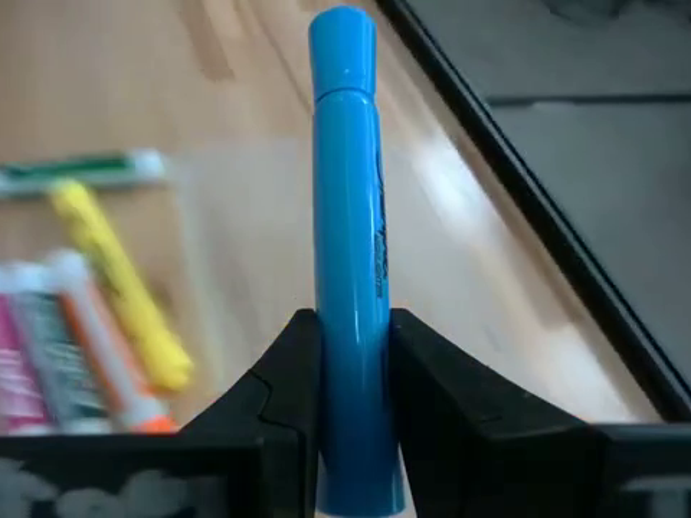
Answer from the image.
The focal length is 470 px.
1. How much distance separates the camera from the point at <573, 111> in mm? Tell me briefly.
Looking through the camera, the point at <573, 111> is about 2315 millimetres away.
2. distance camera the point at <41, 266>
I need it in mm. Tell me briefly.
In camera coordinates, the point at <41, 266> has a depth of 230 millimetres.
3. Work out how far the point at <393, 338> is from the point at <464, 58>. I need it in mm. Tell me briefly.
The distance separating the point at <393, 338> and the point at <464, 58> is roughly 2429 millimetres.
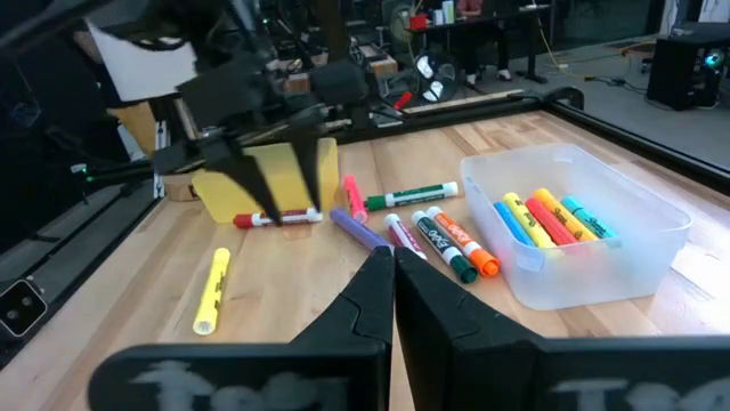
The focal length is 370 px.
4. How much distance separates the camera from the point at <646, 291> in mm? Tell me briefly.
Looking through the camera, the point at <646, 291> is about 284 millimetres away.
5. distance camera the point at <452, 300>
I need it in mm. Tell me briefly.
In camera coordinates, the point at <452, 300> has a depth of 72 millimetres.
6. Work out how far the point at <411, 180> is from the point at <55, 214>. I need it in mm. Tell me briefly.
The distance separating the point at <411, 180> and the point at <55, 214> is roughly 3389 millimetres.
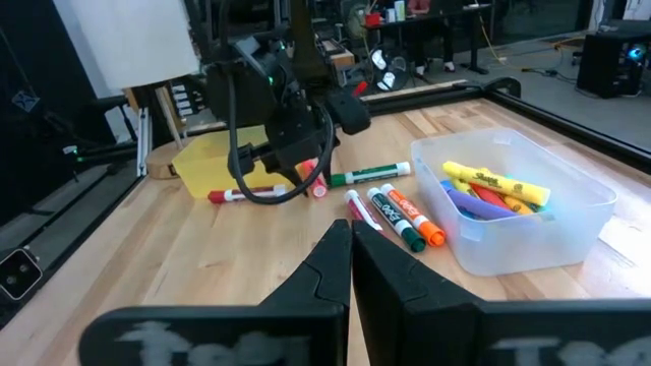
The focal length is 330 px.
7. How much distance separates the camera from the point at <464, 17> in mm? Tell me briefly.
Looking through the camera, the point at <464, 17> is about 4259 millimetres away.
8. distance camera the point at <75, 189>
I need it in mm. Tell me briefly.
In camera coordinates, the point at <75, 189> has a depth of 2945 millimetres.
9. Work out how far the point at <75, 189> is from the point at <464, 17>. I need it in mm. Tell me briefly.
The distance separating the point at <75, 189> and the point at <464, 17> is roughly 4782 millimetres.
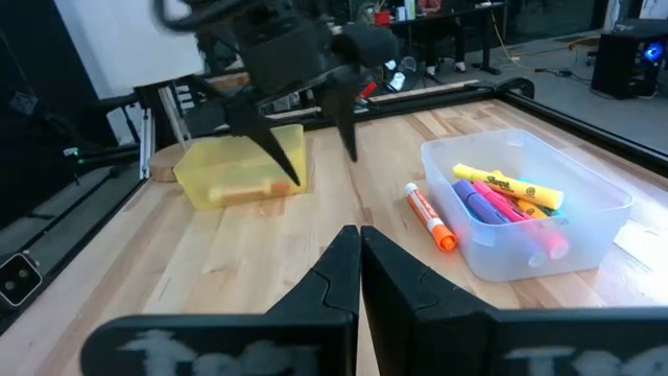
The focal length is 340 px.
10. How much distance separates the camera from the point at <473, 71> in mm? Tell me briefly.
Looking through the camera, the point at <473, 71> is about 4271 millimetres away.
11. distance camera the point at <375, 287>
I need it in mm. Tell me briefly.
In camera coordinates, the point at <375, 287> has a depth of 84 millimetres.
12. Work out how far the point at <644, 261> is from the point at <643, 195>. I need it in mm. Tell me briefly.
The distance separating the point at <644, 261> and the point at <643, 195> is roughly 121 millimetres.
